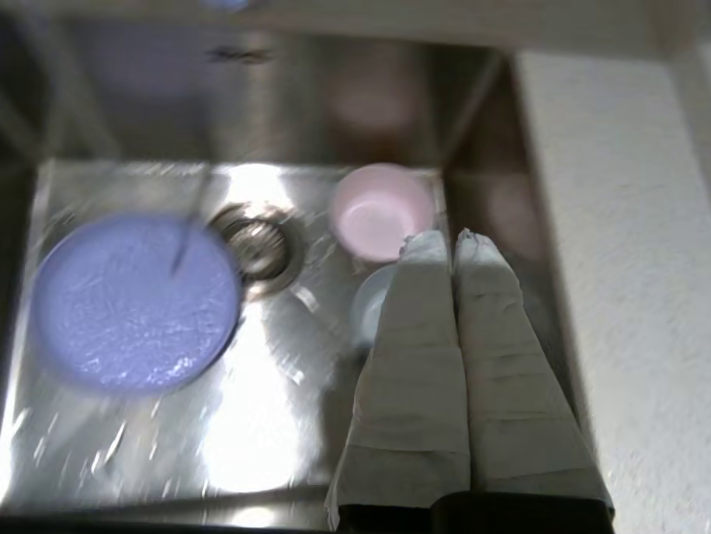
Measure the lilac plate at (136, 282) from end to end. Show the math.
Actual size ~ 19.8 cm
Endpoints: (136, 214), (136, 393)
Apparent size = 393 - 214 = 179 px
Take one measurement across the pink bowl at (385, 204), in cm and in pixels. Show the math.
Actual size ~ 12.1 cm
Endpoints: (342, 244), (415, 178)
Apparent size = sqrt((415 - 342)**2 + (244 - 178)**2) = 98 px
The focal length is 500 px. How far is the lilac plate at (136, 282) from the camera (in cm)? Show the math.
Depth = focal length * actual size / apparent size = 500 * 19.8 / 179 = 55.3 cm
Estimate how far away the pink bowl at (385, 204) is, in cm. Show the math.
Depth = focal length * actual size / apparent size = 500 * 12.1 / 98 = 61.7 cm
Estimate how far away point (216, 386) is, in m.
0.529
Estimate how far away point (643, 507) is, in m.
0.344
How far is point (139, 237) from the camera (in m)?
0.555
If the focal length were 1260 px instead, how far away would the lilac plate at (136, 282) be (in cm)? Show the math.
Depth = focal length * actual size / apparent size = 1260 * 19.8 / 179 = 139.4 cm
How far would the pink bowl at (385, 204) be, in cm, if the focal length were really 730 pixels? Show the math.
Depth = focal length * actual size / apparent size = 730 * 12.1 / 98 = 90.1 cm
